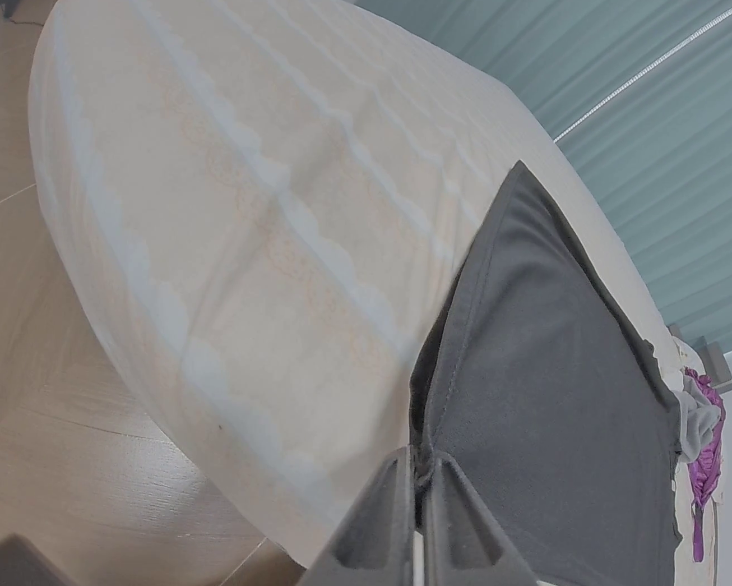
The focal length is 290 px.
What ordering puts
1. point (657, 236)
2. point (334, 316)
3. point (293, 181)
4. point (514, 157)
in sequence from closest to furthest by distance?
point (334, 316) → point (293, 181) → point (514, 157) → point (657, 236)

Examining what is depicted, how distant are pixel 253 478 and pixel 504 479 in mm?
126

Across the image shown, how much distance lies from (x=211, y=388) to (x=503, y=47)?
75.39 inches

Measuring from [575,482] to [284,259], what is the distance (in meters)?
0.240

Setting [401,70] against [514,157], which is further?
[514,157]

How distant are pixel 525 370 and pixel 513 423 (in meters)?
0.042

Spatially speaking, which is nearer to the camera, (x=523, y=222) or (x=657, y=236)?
(x=523, y=222)

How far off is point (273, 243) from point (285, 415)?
0.243 ft

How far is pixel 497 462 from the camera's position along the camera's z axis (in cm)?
13.1

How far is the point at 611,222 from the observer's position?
1.216 metres

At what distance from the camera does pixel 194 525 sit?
334 millimetres

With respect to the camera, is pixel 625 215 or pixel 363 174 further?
pixel 625 215

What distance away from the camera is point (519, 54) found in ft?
3.762

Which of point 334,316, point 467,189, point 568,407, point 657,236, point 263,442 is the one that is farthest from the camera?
point 657,236

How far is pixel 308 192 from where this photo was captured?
15.4 cm

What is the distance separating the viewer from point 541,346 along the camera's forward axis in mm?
196

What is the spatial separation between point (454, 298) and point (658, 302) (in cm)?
198.9

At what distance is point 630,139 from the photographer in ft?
3.217

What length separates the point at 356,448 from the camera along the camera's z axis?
108 millimetres

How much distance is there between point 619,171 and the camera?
108.3 cm

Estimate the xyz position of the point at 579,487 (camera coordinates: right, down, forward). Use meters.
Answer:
(0.151, 0.144, 0.149)

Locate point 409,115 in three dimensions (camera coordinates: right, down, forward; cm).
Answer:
(3.9, -18.2, 26.9)

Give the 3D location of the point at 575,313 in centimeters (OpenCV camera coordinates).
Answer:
(22.0, 2.0, 25.6)
